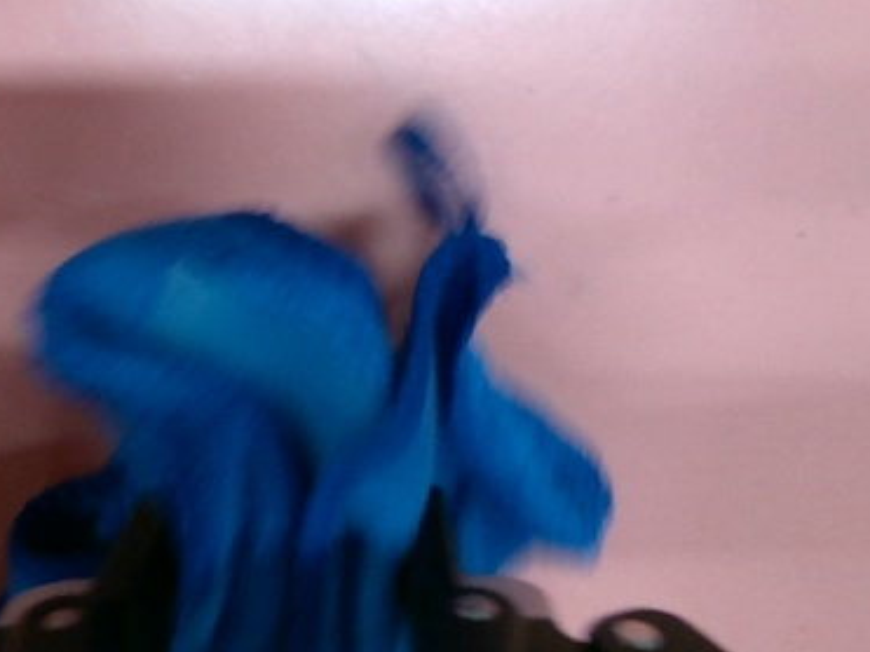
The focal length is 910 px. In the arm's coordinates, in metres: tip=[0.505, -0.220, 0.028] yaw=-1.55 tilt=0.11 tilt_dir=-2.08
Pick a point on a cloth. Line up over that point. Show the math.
Cloth: at (298, 392)
Going straight down, the gripper lands at: (290, 535)
Error right in the image ≈ 0.001 m
Error up in the image ≈ 0.036 m
Image right, in the arm's axes = (cos(yaw), sin(yaw)) = (cos(-1.55), sin(-1.55)) = (0.021, -1.000)
Image up, in the arm's axes = (-sin(yaw), cos(yaw)) = (1.000, 0.021)
Move = error right × image right + error up × image up = 0.001 × (0.021, -1.000) + 0.036 × (1.000, 0.021) = (0.036, 0.000) m
Target = tip + move = (0.505, -0.220) + (0.036, 0.000) = (0.541, -0.220) m
Distance to move = √(0.036² + 0.000²) = 0.036 m
Already lined up (within 0.02 m)? 0.036 ≥ 0.02, so no
